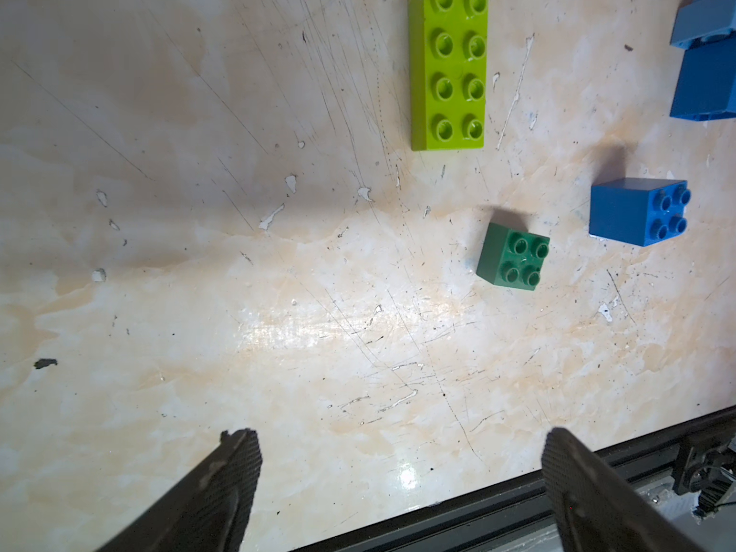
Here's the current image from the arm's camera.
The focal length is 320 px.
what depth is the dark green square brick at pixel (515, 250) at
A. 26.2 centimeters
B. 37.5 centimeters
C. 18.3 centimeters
C

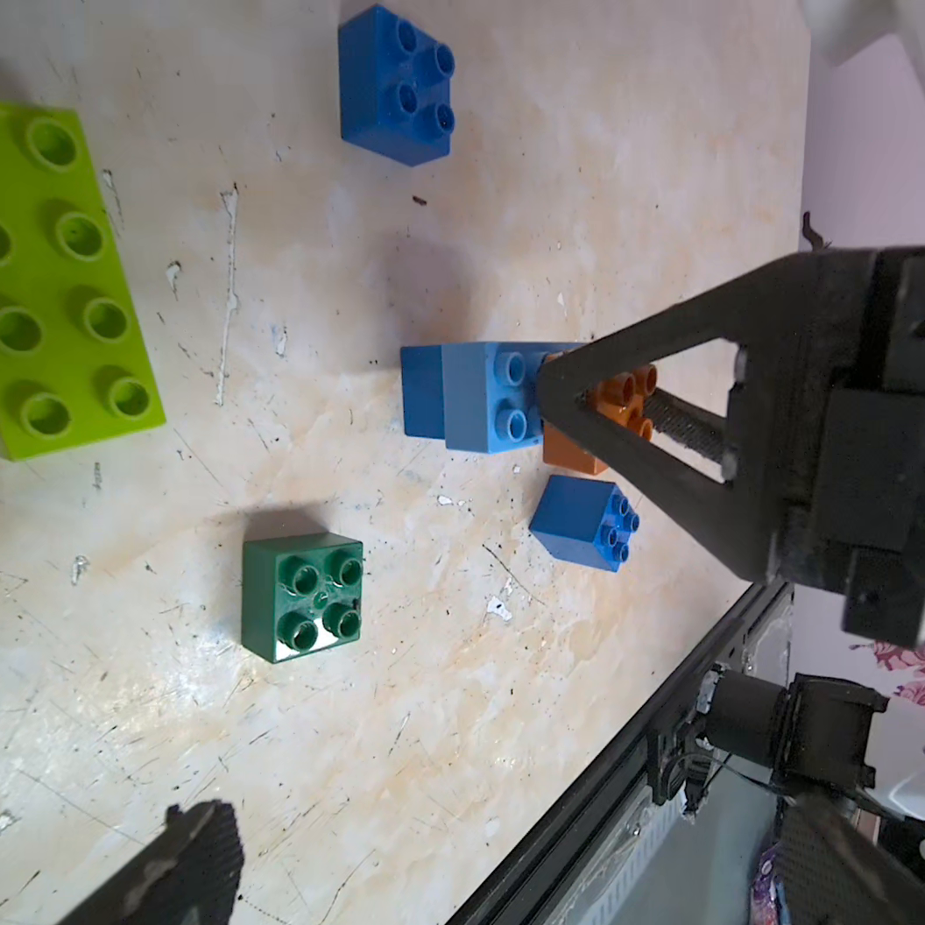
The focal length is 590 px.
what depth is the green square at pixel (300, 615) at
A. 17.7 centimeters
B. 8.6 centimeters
A

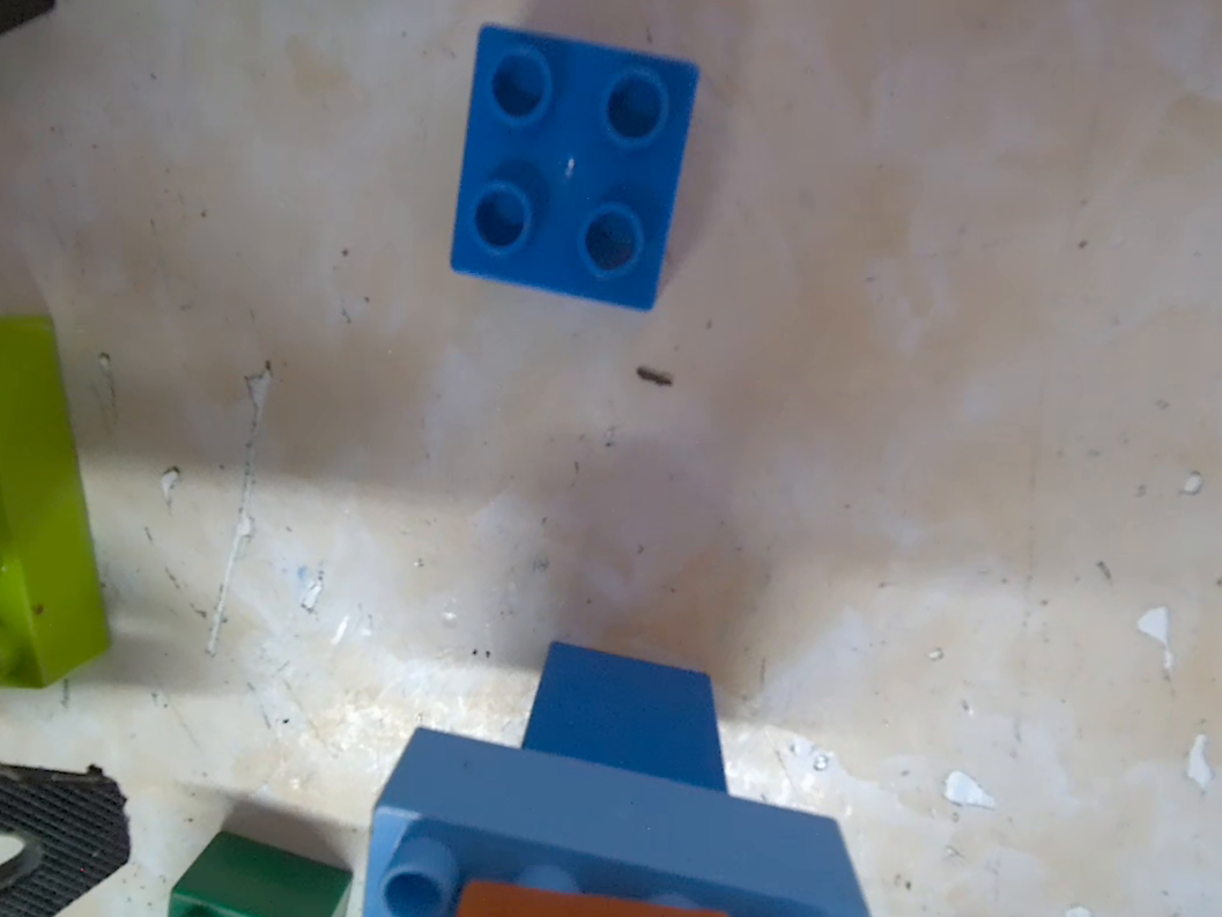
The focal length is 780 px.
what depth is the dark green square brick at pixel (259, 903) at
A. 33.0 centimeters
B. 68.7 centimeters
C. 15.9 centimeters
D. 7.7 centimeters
C

